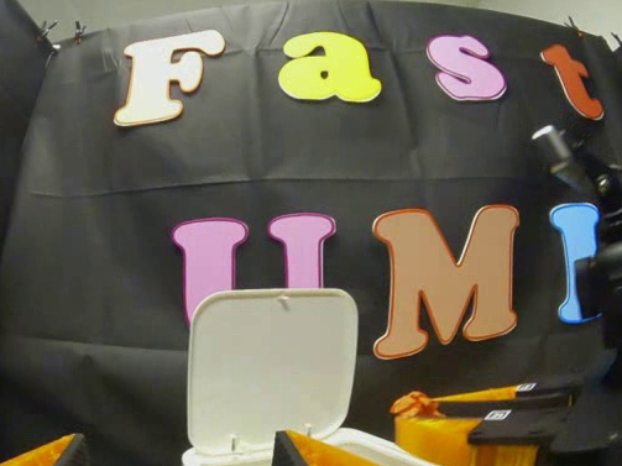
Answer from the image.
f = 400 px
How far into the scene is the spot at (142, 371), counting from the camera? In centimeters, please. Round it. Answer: 65 cm
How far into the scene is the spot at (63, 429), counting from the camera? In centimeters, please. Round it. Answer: 59 cm
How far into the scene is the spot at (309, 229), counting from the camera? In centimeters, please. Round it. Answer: 73 cm
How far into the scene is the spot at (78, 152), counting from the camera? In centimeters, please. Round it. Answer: 74 cm
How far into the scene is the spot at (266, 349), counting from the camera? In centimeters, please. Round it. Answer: 37 cm
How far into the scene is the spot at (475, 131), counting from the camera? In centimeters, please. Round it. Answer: 77 cm
